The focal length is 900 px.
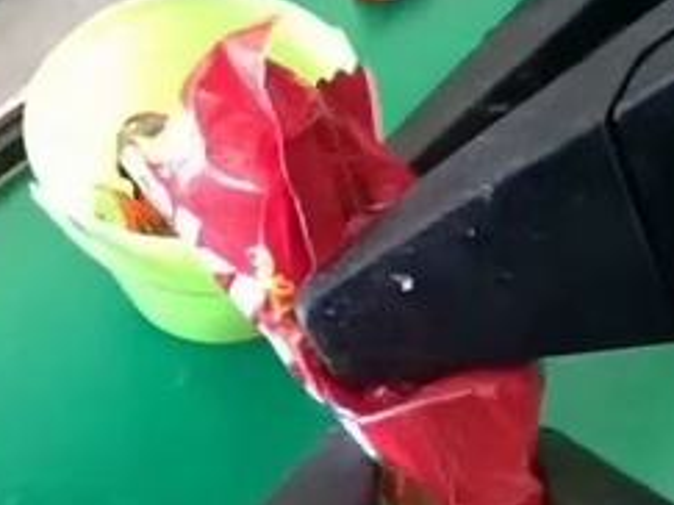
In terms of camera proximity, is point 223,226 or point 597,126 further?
point 223,226

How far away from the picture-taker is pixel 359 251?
0.092m

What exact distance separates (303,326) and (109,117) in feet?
1.152

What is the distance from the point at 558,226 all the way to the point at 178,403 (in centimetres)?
37.6

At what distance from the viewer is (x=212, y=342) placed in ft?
1.490

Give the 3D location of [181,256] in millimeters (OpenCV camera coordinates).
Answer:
(-60, 2, 354)

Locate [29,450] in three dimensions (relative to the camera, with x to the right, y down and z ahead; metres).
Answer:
(-0.145, 0.094, 0.423)

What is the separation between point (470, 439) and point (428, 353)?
1.0 cm

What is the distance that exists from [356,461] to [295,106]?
0.130 feet

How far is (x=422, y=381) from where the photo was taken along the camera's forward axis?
95mm

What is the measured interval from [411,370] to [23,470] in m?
0.370

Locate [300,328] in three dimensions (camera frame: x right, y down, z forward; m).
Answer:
(-0.004, 0.008, 0.098)

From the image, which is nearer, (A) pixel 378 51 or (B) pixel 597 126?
(B) pixel 597 126

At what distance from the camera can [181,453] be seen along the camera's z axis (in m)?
0.424

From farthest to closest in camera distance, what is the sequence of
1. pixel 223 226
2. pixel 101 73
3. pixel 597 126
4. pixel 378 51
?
pixel 378 51, pixel 101 73, pixel 223 226, pixel 597 126

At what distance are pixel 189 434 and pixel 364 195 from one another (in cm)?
34.8

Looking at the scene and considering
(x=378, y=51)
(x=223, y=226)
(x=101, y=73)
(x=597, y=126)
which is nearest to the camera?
(x=597, y=126)

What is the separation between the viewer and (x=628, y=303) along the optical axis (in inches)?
3.32

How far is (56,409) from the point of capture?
1.427ft

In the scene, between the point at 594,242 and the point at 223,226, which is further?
the point at 223,226

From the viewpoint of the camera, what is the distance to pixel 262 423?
1.417ft

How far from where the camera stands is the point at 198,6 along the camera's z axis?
0.421m

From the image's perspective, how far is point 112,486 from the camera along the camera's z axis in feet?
1.358
